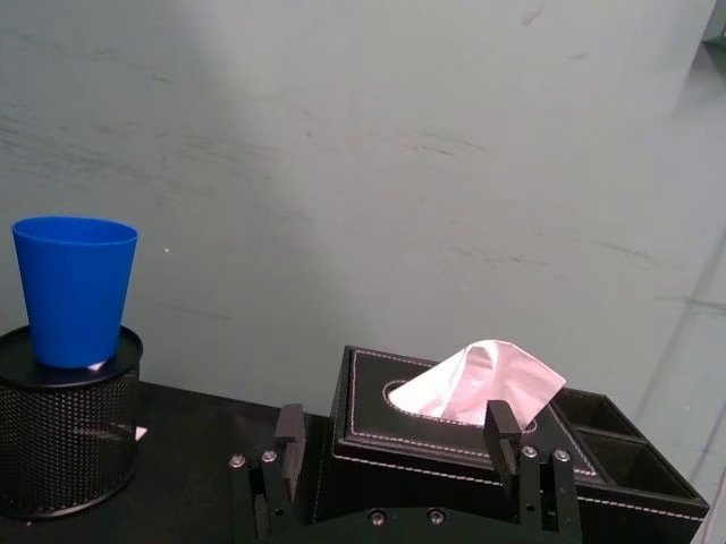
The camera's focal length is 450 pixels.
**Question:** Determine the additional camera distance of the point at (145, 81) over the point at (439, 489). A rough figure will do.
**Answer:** About 0.33 m

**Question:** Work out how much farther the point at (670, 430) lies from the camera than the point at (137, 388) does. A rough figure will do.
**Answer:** About 0.43 m

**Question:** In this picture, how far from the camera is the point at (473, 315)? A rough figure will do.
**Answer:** About 0.68 m

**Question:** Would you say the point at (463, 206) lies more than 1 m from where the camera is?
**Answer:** No

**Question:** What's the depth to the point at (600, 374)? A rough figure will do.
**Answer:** About 0.70 m

